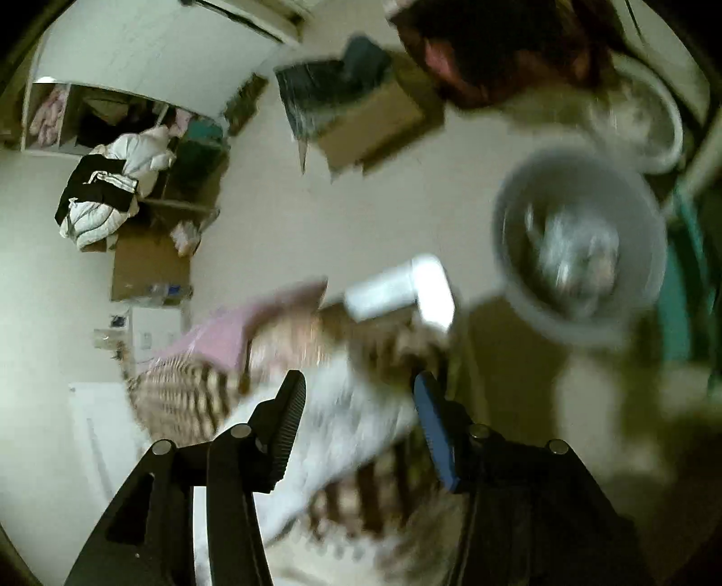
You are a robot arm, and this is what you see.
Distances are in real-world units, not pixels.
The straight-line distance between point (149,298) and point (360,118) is 1.54 m.
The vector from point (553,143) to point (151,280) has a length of 1.82 m.
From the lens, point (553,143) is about 0.41 m away.
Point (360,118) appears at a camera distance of 0.57 m.
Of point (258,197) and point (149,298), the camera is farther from point (149,298).
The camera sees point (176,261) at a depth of 1.41 m.
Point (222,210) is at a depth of 1.30 m.
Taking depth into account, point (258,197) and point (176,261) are 0.79 m apart.
